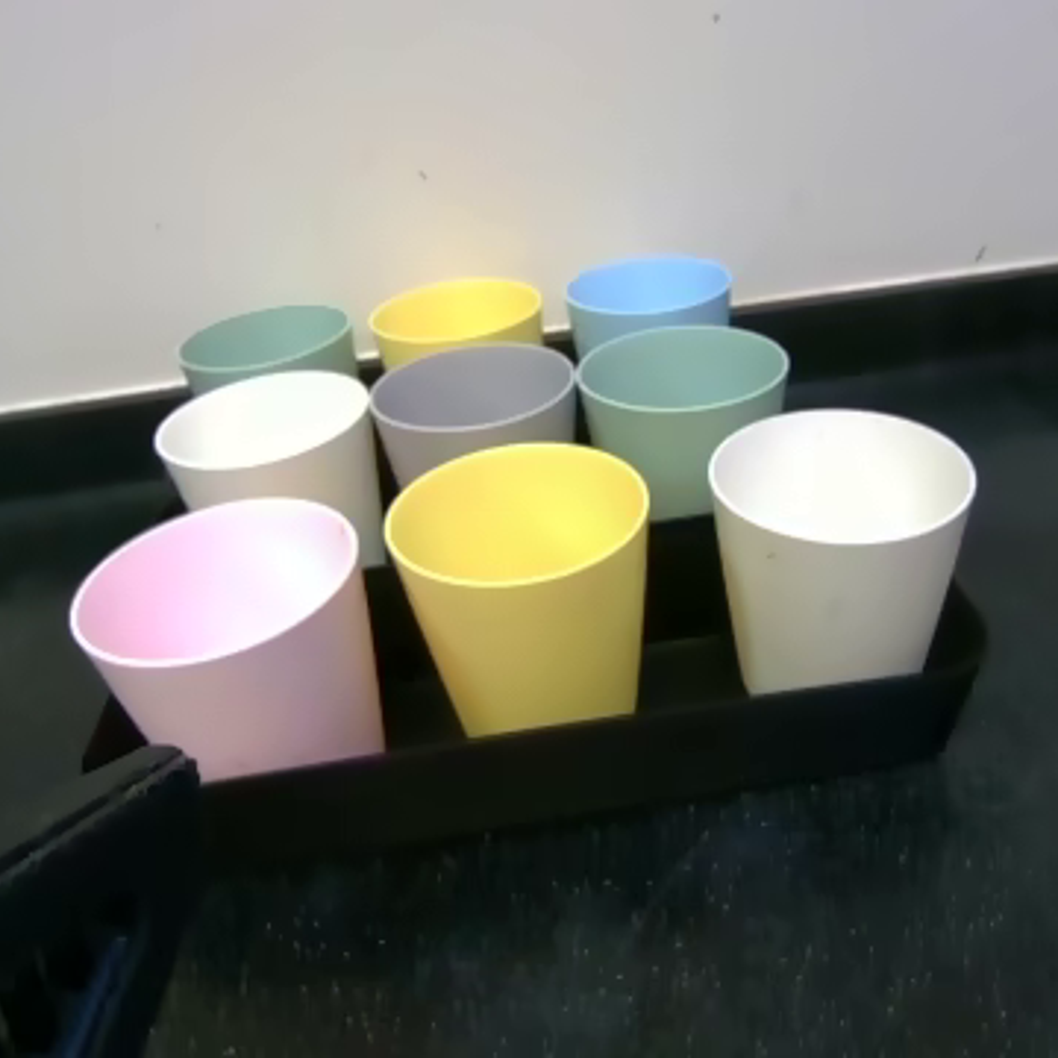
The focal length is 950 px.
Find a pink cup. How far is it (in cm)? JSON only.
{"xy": [218, 615], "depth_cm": 29.1}
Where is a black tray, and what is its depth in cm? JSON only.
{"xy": [715, 739], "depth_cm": 27.8}
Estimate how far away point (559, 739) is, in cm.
26.8
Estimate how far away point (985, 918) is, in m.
0.25
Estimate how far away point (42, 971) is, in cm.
7.3
